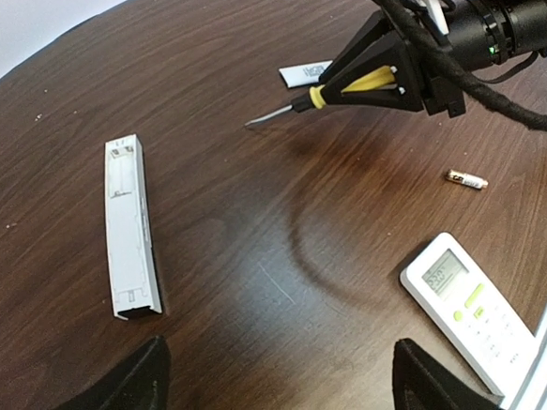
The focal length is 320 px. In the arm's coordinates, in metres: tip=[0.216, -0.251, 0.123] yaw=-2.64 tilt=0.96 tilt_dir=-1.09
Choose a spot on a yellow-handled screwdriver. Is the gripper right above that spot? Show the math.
Yellow-handled screwdriver: at (383, 77)
Going straight down, the gripper lands at: (274, 360)
Gap right in the image ≈ 0.081 m
Gap up in the image ≈ 0.194 m
Image right, in the arm's axes = (cos(yaw), sin(yaw)) = (cos(-2.64), sin(-2.64)) = (-0.877, -0.481)
Image up, in the arm's axes = (-sin(yaw), cos(yaw)) = (0.481, -0.877)
Move = gap right * image right + gap up * image up = 0.081 * (-0.877, -0.481) + 0.194 * (0.481, -0.877) = (0.022, -0.209) m
New position = tip + move = (0.216, -0.251) + (0.022, -0.209) = (0.238, -0.460) m
Distance to move = sqrt(0.022^2 + (-0.209)^2) = 0.210 m
Lined up (within 0.02 m)? 0.210 >= 0.02, so no
